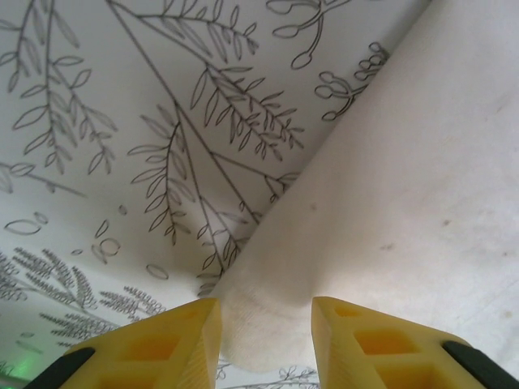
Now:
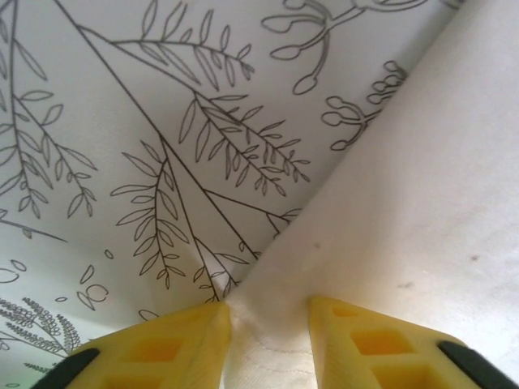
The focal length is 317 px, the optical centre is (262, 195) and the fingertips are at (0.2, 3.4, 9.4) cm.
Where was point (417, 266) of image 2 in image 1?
[397, 228]
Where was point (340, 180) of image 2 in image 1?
[331, 148]
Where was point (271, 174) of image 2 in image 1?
[270, 140]
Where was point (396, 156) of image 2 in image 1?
[379, 127]
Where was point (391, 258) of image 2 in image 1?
[375, 221]
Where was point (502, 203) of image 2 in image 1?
[469, 172]
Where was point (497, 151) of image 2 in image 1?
[465, 125]
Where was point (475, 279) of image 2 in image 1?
[447, 243]
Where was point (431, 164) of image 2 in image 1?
[409, 135]
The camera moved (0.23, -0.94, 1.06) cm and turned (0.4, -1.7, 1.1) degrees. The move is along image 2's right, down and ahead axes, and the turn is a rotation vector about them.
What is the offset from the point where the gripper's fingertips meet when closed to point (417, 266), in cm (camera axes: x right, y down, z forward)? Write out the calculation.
In image 1: (397, 228)
Lens distortion: small
With the camera's turn undone = (397, 228) rotated by (-0.4, 1.7, -1.1) degrees = (409, 228)
Disparity in y = 228 − 266 = -38 px
Pixels from centre = 228 − 195 = 33 px
Depth = (focal length × move down − pixels from centre × move ahead) ÷ disparity = (317 × (-0.94) − 33 × 1.06) ÷ (-38) = (-297.98 − 34.98) ÷ (-38) = -332.96 ÷ (-38) = 8.8 cm
Right of the camera = (x − centre x) × depth ÷ focal length = (417 − 262) × 8.8 ÷ 317 = 4.3 cm
Down from the camera = (y − centre y) × depth ÷ focal length = (266 − 195) × 8.8 ÷ 317 = 2.0 cm
Offset = (right, down, depth) − fingertips = (4.3, 2.0, 8.8) − (0.2, 3.4, 9.4) = (4.1, -1.4, -0.6) cm
Between the fingers? maybe
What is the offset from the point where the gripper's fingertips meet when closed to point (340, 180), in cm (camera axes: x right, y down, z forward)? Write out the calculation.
In image 1: (331, 148)
Lens distortion: small
With the camera's turn undone = (331, 148) rotated by (-0.4, 1.7, -1.1) degrees = (340, 149)
Disparity in y = 149 − 180 = -31 px
Pixels from centre = 149 − 195 = -46 px
Depth = (focal length × move down − pixels from centre × move ahead) ÷ disparity = (317 × (-0.94) − (-46) × 1.06) ÷ (-31) = (-297.98 − (-48.76)) ÷ (-31) = -249.22 ÷ (-31) = 8.0 cm
Right of the camera = (x − centre x) × depth ÷ focal length = (340 − 262) × 8.0 ÷ 317 = 2.0 cm
Down from the camera = (y − centre y) × depth ÷ focal length = (180 − 195) × 8.0 ÷ 317 = -0.4 cm
Offset = (right, down, depth) − fingertips = (2.0, -0.4, 8.0) − (0.2, 3.4, 9.4) = (1.8, -3.8, -1.4) cm
Between the fingers? no
